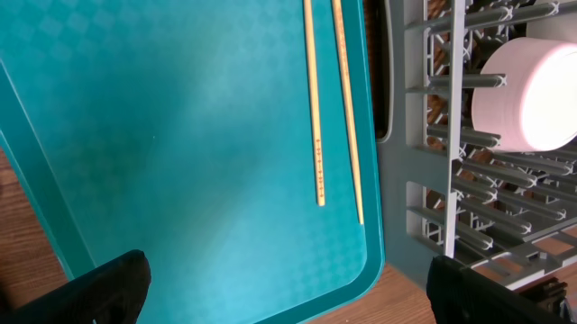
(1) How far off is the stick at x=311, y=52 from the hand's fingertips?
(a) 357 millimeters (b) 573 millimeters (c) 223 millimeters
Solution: (c) 223 millimeters
